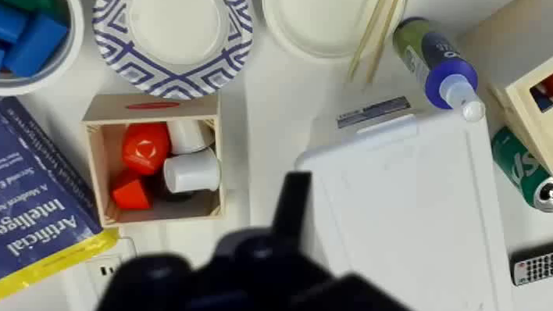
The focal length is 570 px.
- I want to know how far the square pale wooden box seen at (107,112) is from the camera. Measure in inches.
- about 24.5 in
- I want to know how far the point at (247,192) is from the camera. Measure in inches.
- about 29.3 in
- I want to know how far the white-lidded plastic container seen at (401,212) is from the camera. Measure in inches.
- about 25.4 in
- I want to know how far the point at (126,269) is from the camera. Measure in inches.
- about 4.5 in
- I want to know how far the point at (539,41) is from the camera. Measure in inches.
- about 21.2 in
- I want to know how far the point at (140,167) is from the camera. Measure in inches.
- about 26.3 in
